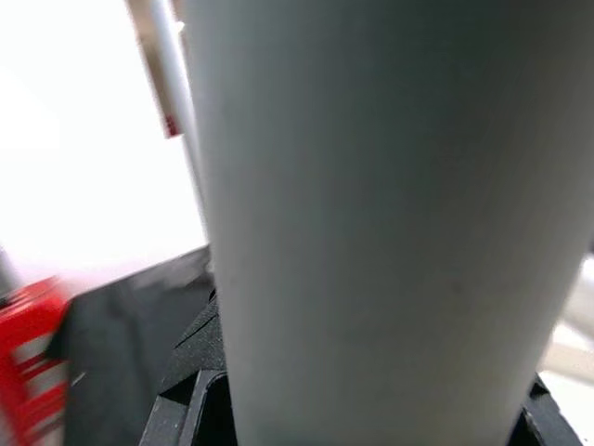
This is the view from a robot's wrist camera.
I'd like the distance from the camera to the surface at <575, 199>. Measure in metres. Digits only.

0.046

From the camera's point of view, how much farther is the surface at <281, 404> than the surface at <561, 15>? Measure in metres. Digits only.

0.021

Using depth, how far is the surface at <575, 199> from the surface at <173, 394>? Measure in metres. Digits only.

0.066

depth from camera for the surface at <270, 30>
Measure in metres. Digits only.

0.042

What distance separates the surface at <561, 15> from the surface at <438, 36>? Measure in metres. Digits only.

0.012

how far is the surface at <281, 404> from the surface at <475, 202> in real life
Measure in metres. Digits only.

0.042

